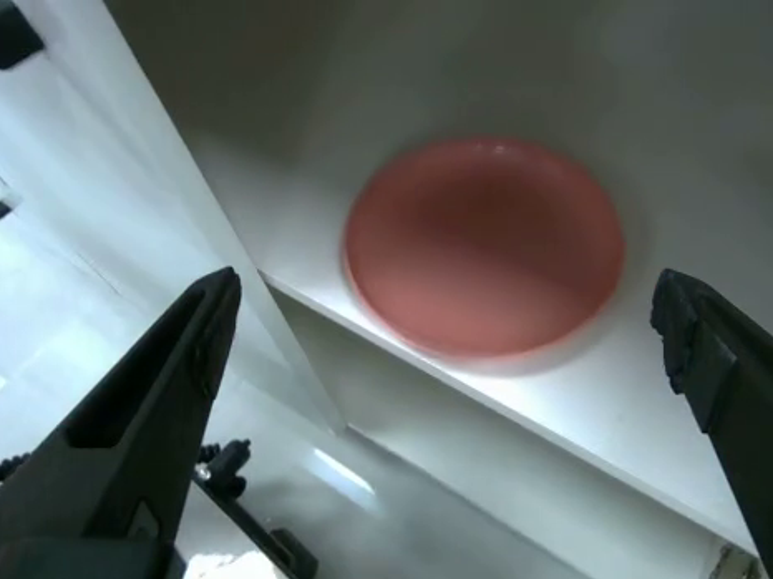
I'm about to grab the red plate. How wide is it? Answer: 16.8 cm
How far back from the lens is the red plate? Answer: 32.8 cm
